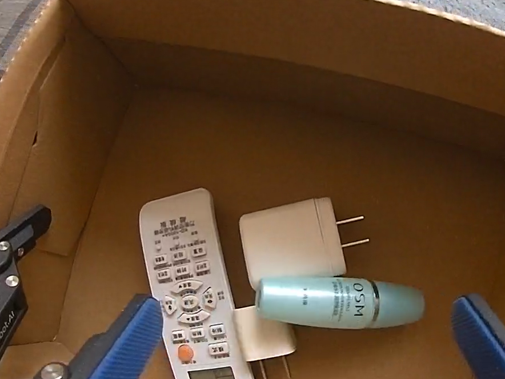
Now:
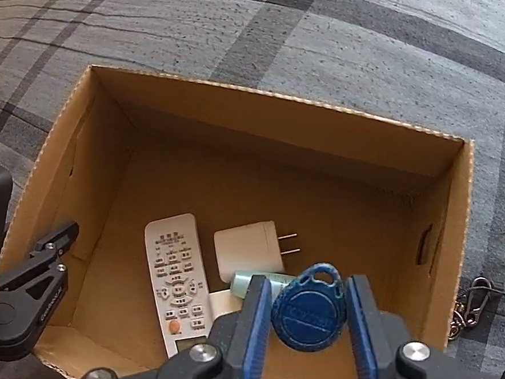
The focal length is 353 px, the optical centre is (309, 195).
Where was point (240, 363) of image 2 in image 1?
on the gripper
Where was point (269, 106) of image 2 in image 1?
[329, 12]
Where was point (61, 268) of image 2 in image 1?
[13, 281]
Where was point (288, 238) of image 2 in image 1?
[351, 222]
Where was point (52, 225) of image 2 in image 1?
[11, 215]
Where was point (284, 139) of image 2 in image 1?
[350, 71]
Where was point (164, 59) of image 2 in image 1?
out of view
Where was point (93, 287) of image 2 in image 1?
[81, 291]
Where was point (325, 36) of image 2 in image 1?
out of view
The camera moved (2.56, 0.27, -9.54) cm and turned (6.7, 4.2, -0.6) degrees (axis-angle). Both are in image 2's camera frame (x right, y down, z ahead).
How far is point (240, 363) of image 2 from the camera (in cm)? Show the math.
In image 1: it moves with the camera, so can't triangulate
Depth ~ 7.2 cm
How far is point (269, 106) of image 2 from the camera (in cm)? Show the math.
In image 1: (329, 12)
Lens distortion: too large to triangulate
Depth ~ 22.9 cm
